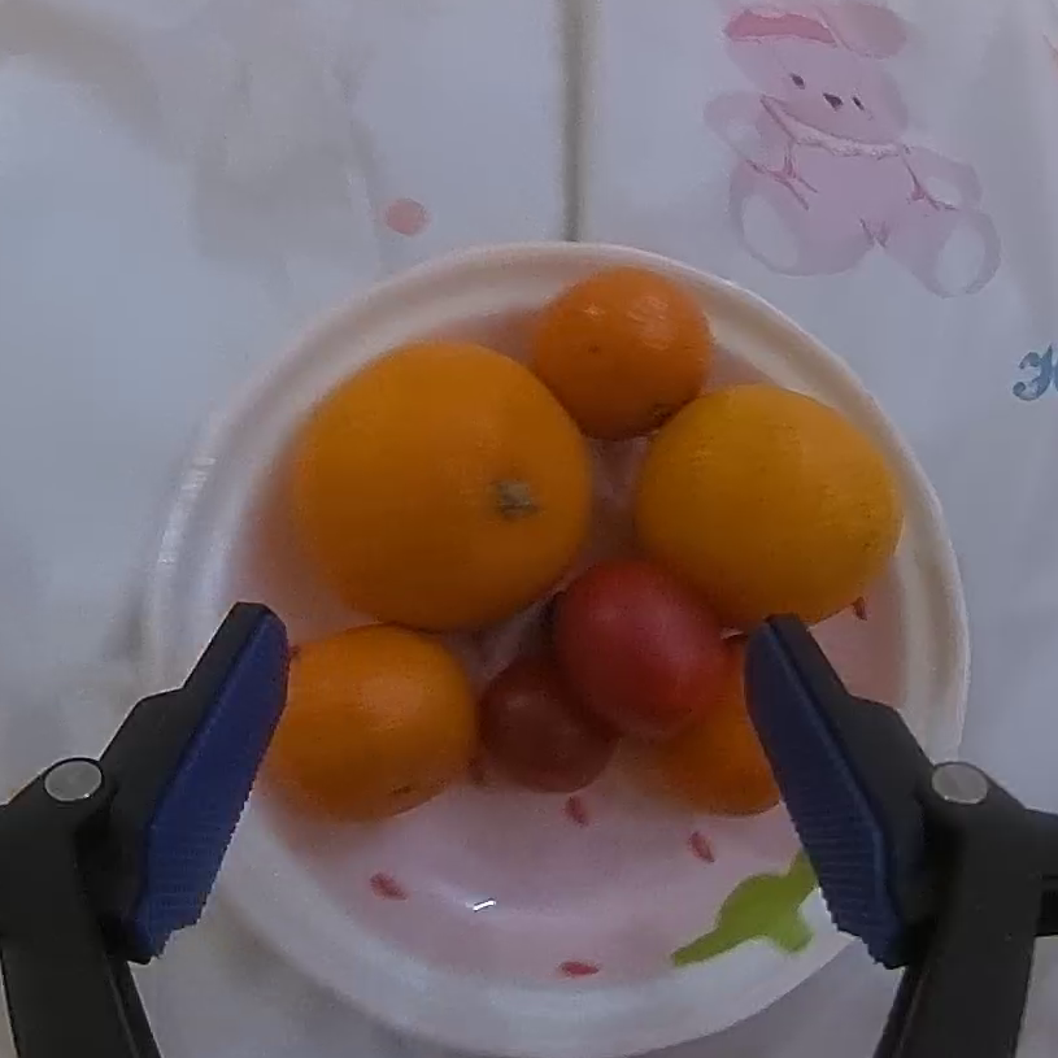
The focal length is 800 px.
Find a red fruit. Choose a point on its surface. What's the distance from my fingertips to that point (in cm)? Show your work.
Where the fingertips would meet: at (511, 625), depth ≈ 13.1 cm
Red fruit: at (635, 640), depth ≈ 15.3 cm
Forward = object depth - fingertip depth = 15.3 - 13.1 = 2.2 cm
Right of the fingertips ≈ 2.4 cm
Down from the fingertips ≈ 0.9 cm
Distance = √(forward² + right² + down²) = √(2.2² + 2.4² + 0.9²) = 3.4 cm
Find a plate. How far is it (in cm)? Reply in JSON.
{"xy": [606, 922], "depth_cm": 16.4}
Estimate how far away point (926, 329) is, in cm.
22.7
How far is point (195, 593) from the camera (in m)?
0.164
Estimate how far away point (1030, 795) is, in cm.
17.6
